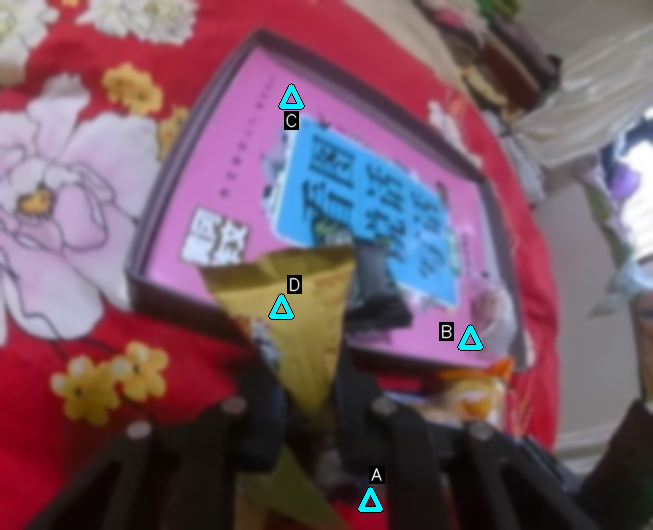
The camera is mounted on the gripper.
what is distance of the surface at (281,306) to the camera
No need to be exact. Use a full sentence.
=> The surface at (281,306) lies at roughly 8 cm from the camera.
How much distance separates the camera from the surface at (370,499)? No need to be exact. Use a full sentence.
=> The distance between the lens and the surface at (370,499) is 15 cm.
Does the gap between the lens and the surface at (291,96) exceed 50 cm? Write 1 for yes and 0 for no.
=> 0
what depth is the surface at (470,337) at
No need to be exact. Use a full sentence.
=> The surface at (470,337) lies at roughly 24 cm from the camera.
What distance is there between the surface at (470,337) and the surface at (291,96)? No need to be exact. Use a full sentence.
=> The surface at (291,96) lies at a distance from the surface at (470,337) of about 24 cm.
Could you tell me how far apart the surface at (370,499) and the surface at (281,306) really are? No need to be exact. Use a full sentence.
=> The surface at (281,306) lies at a distance from the surface at (370,499) of about 15 cm.
